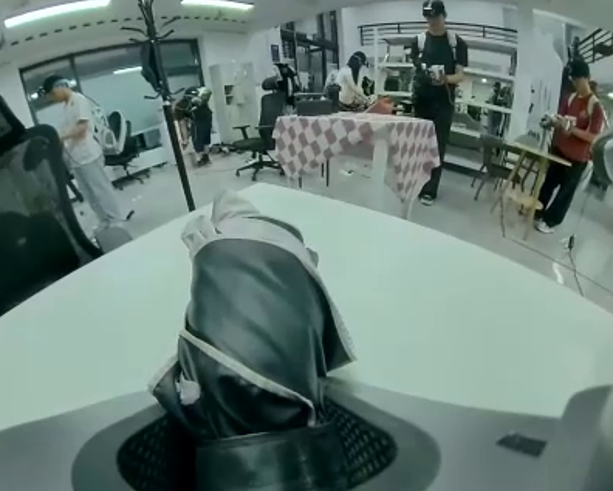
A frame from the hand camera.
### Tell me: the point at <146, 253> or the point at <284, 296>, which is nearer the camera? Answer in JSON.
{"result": "point at <284, 296>"}

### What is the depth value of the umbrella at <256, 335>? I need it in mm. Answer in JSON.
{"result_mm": 86}

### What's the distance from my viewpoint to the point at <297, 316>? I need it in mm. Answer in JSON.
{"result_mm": 98}

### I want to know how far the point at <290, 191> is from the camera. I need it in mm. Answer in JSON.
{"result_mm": 349}

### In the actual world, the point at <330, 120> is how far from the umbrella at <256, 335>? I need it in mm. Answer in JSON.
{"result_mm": 1354}

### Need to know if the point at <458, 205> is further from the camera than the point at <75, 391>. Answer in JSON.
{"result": true}

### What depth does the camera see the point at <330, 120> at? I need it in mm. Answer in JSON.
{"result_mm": 1224}

